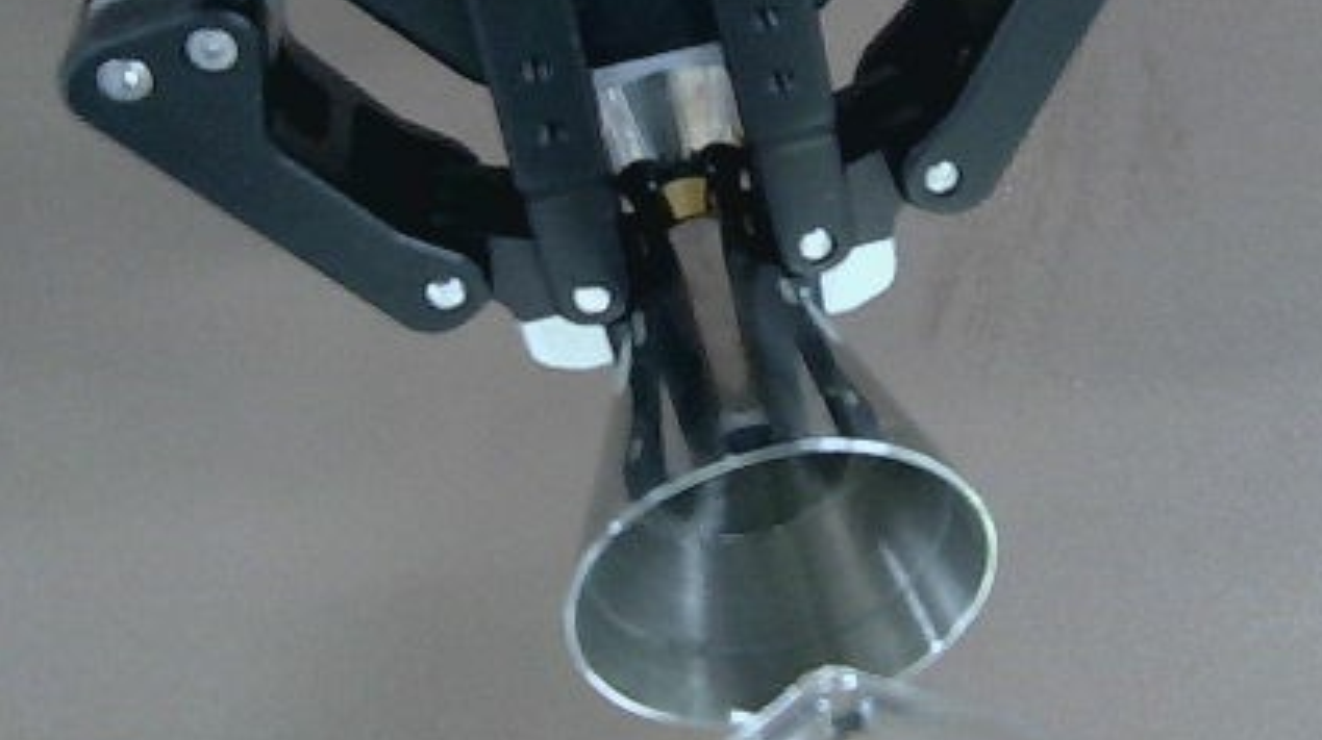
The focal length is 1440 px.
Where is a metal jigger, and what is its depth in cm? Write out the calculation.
Pixel: (782, 529)
Edges: (607, 451), (994, 539)
Apparent size = √((994 - 607)² + (539 - 451)²) = 397 px
True size ≈ 4.8 cm
Depth = focal length · true size / apparent size = 1440 · 4.8 / 397 = 17.4 cm
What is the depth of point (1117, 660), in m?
0.338
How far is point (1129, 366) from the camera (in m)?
0.341
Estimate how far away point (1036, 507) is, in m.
0.339
